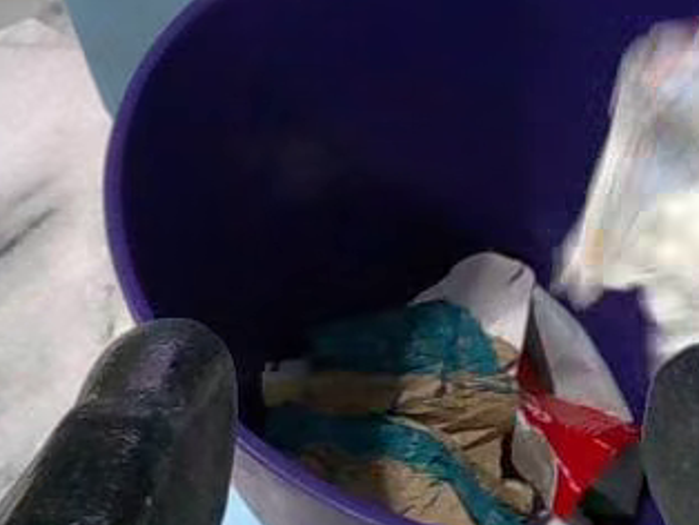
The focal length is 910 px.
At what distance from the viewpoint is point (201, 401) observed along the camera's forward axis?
84 mm

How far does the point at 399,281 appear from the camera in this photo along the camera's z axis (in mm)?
506

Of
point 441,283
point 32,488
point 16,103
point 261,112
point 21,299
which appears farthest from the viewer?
point 16,103

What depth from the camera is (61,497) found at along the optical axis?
2.53 inches

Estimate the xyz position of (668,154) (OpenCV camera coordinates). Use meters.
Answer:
(0.091, -0.031, 0.256)

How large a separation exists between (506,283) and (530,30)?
145 millimetres

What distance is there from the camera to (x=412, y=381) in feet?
1.480

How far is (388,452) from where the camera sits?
0.414 m

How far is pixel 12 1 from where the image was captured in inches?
49.70

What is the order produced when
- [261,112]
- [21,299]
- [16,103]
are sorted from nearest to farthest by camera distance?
[261,112]
[21,299]
[16,103]

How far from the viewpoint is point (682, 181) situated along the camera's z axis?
0.253 meters

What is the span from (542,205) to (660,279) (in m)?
0.229

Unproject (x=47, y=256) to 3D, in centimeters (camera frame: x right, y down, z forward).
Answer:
(-33.2, -0.5, 100.3)

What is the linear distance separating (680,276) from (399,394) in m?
0.215

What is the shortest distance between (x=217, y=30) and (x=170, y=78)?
32 millimetres

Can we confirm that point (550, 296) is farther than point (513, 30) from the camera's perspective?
Yes

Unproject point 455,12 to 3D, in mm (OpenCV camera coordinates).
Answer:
(48, -114, 417)

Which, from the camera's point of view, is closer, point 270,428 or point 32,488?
point 32,488

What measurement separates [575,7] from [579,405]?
21.8 cm

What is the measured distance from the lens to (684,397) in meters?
0.094

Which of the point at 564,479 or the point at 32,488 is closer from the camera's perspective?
the point at 32,488

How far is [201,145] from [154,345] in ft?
0.927

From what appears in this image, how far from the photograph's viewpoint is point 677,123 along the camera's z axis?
253 mm
